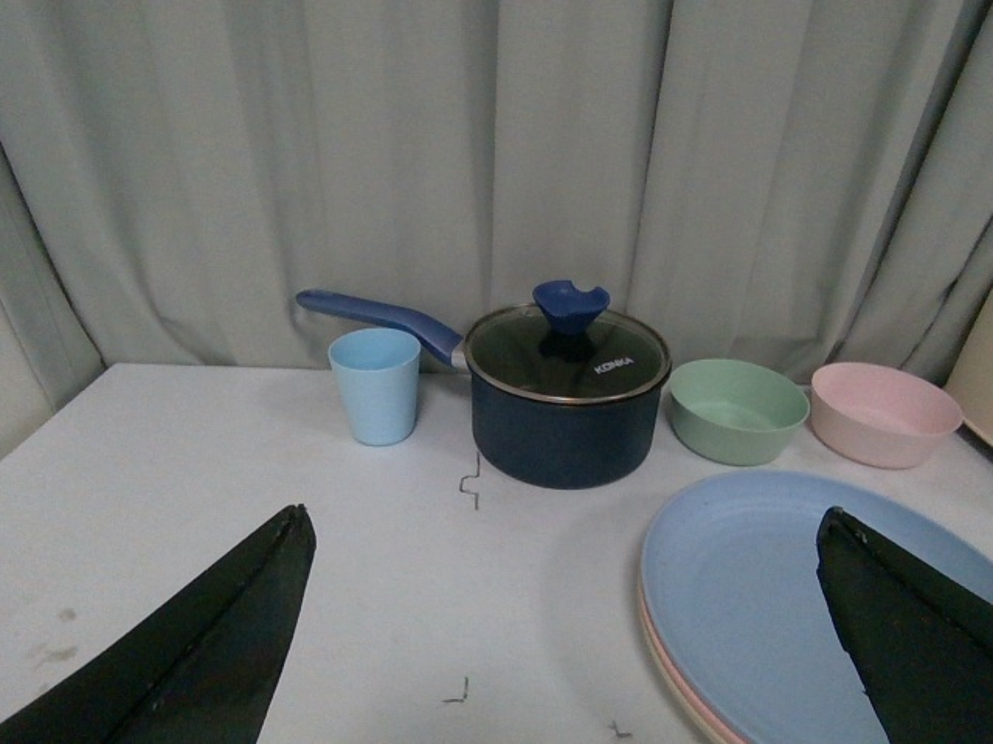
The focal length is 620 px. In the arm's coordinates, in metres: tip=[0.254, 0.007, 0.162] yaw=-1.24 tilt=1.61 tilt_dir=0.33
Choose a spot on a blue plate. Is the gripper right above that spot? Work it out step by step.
Blue plate: pixel (736, 603)
Where the gripper would land: below the image
Error right in the image ≈ 0.152 m
Error up in the image ≈ 0.198 m
Image right, in the arm's axes = (cos(yaw), sin(yaw)) = (cos(-1.24), sin(-1.24)) = (0.325, -0.946)
Image up, in the arm's axes = (-sin(yaw), cos(yaw)) = (0.946, 0.325)
Move = error right × image right + error up × image up = 0.152 × (0.325, -0.946) + 0.198 × (0.946, 0.325) = (0.237, -0.079) m
New position = tip + move = (0.254, 0.007) + (0.237, -0.079) = (0.491, -0.072) m
Length of the move = √(0.237² + (-0.079)²) = 0.250 m
Lined up (within 0.02 m)? 0.250 ≥ 0.02, so no
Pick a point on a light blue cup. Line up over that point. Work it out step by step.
Light blue cup: pixel (391, 411)
Where the gripper would land: below the image
Error right in the image ≈ -0.088 m
Error up in the image ≈ 0.368 m
Image right, in the arm's axes = (cos(yaw), sin(yaw)) = (cos(-1.24), sin(-1.24)) = (0.325, -0.946)
Image up, in the arm's axes = (-sin(yaw), cos(yaw)) = (0.946, 0.325)
Move = error right × image right + error up × image up = -0.088 × (0.325, -0.946) + 0.368 × (0.946, 0.325) = (0.320, 0.203) m
New position = tip + move = (0.254, 0.007) + (0.320, 0.203) = (0.574, 0.210) m
Length of the move = √(0.320² + 0.203²) = 0.379 m
Lined up before the move (within 0.02 m)? 0.379 ≥ 0.02, so no
